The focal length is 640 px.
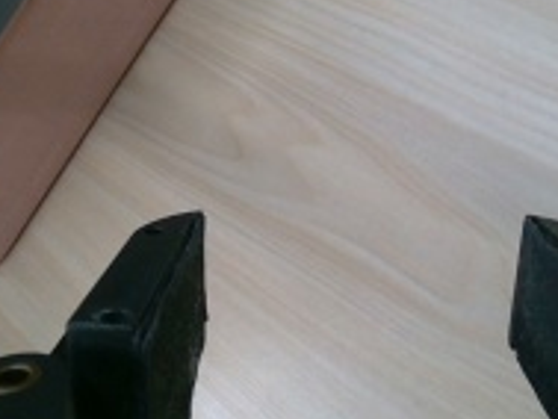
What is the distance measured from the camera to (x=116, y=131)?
325mm

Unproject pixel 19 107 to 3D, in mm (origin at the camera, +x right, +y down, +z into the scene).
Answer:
(-115, -45, 288)

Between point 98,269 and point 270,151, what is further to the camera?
point 98,269

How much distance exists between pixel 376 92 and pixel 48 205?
0.178 m

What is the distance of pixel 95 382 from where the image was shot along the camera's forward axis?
68mm

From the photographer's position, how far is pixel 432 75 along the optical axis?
254 millimetres

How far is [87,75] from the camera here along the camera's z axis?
1.013 feet

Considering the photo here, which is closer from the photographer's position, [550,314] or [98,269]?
[550,314]

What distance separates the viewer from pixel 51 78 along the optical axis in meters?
0.294

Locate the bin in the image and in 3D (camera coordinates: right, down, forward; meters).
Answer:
(101, 48), at (-0.084, -0.076, 0.307)

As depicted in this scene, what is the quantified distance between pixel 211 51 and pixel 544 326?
0.825 feet

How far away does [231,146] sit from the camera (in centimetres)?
29.0

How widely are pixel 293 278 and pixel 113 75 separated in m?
0.145

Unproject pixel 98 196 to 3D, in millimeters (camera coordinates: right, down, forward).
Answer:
(-88, -7, 318)

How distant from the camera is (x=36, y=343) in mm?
310

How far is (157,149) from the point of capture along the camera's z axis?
0.309 metres

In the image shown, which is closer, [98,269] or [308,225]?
[308,225]

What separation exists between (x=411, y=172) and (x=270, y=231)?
64mm
